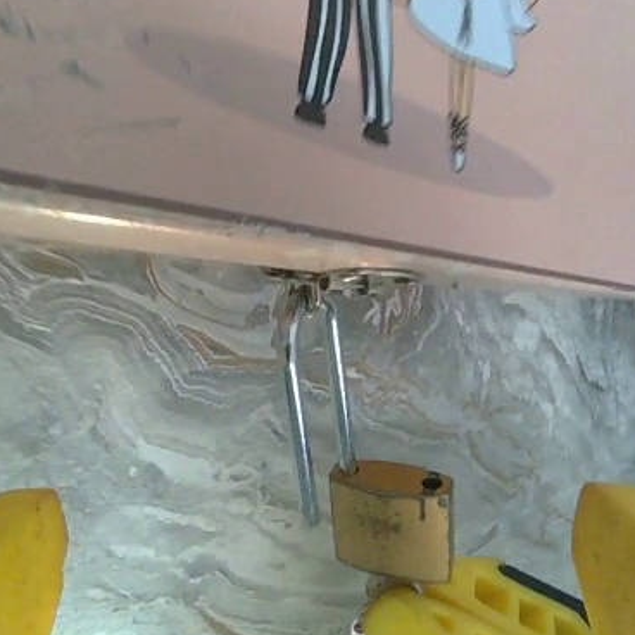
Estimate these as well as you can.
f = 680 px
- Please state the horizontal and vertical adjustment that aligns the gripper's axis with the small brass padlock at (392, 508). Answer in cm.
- right by 1.9 cm and down by 4.9 cm
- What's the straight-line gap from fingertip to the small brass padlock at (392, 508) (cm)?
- 7.4 cm
